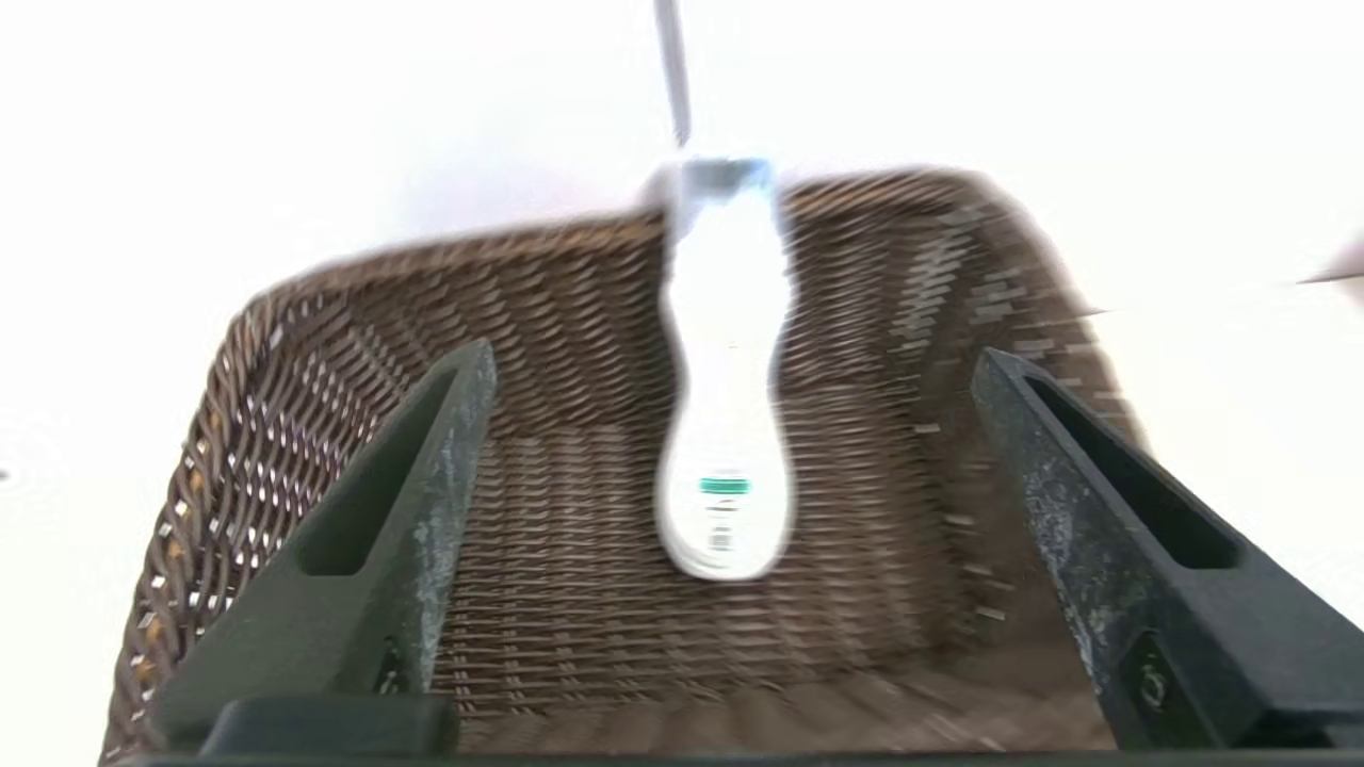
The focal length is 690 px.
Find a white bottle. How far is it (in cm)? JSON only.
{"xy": [724, 425], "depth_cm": 23.7}
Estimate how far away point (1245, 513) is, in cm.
27.8
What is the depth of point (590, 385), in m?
0.316
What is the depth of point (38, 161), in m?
0.235
